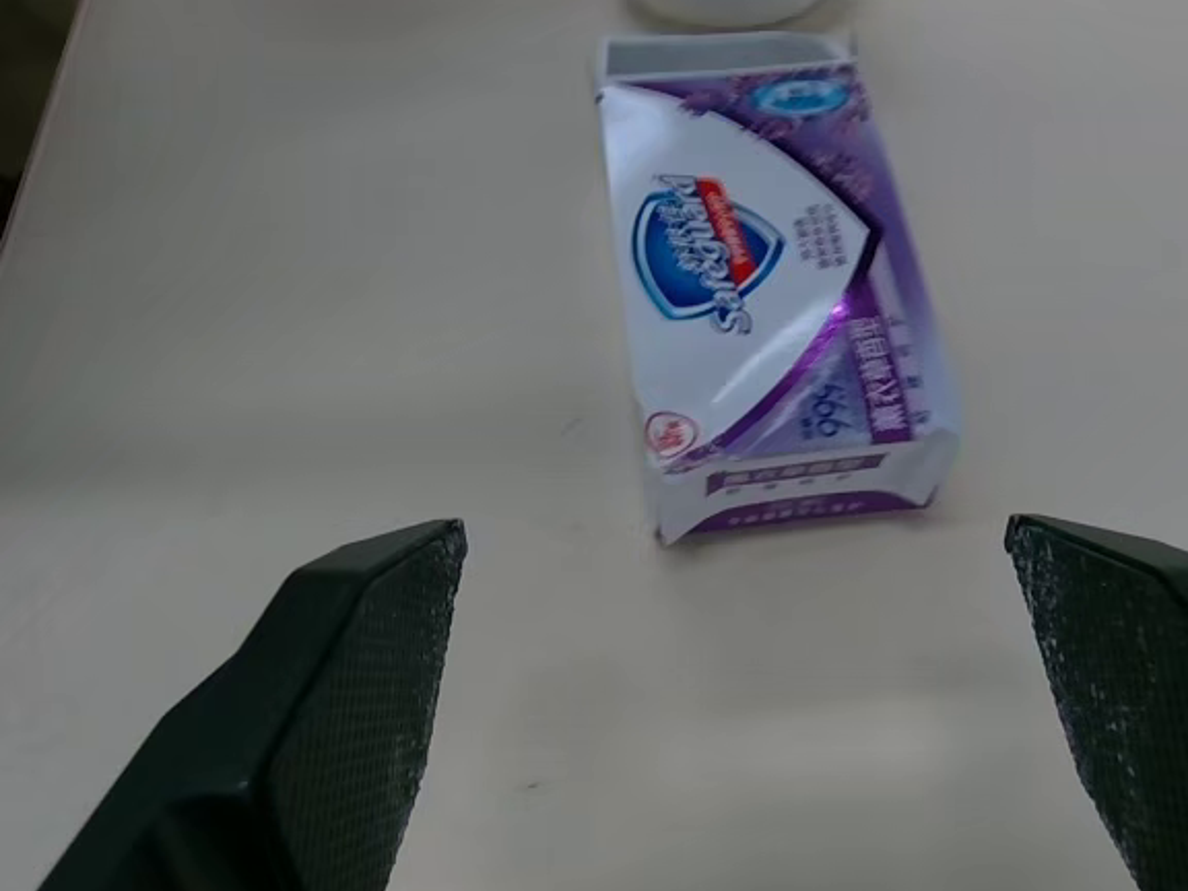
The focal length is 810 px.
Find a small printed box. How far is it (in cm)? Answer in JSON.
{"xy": [795, 392], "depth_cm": 14.8}
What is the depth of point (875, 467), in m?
0.151
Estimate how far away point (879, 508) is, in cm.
16.5
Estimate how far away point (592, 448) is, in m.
0.175
